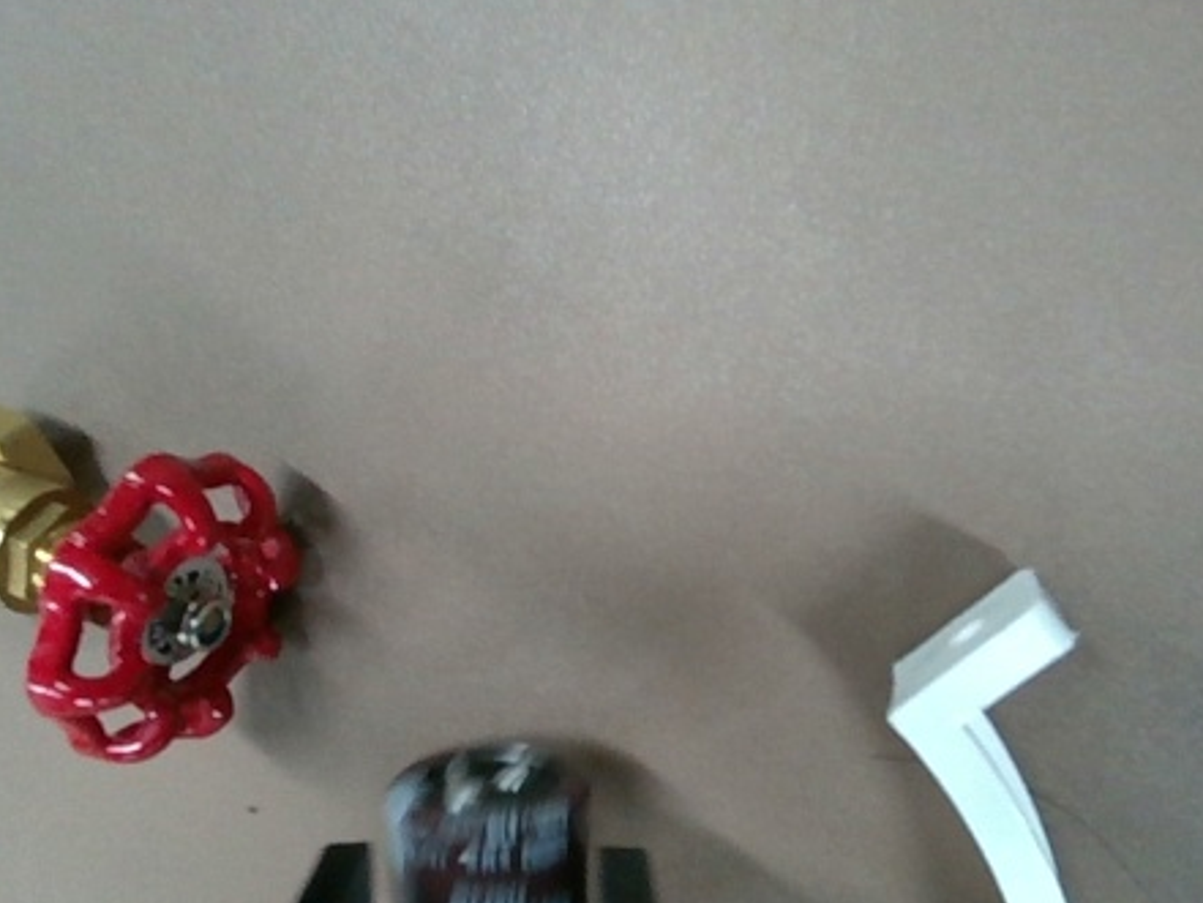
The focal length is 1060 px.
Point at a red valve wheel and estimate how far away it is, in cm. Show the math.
Position in the image: (184, 601)
Edges: (68, 736), (258, 476)
Size in the image = √((258 - 68)² + (736 - 476)²) = 322 px
Actual size ≈ 4.8 cm
Distance from the camera = focal length × actual size / size in the image = 1060 × 4.8 / 322 = 15.8 cm
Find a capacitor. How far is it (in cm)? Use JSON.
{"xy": [486, 819], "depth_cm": 14.7}
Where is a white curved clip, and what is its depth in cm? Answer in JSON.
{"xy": [1013, 634], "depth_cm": 13.8}
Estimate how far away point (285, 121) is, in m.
0.18
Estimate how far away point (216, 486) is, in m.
0.17
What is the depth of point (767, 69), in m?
0.16
